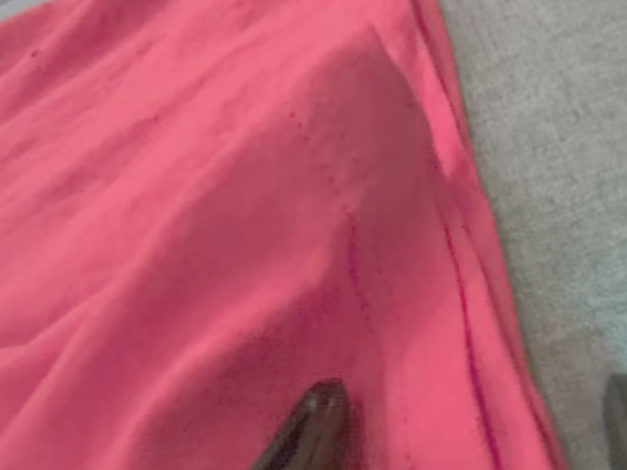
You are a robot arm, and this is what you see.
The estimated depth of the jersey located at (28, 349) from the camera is 0.136 m.
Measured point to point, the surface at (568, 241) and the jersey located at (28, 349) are 0.105 m apart.
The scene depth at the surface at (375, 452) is 0.099 m.
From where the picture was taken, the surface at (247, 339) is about 0.109 m away.
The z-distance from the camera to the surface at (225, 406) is 0.107 m.
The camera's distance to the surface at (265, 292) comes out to 0.111 m.
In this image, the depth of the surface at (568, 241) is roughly 0.109 m.
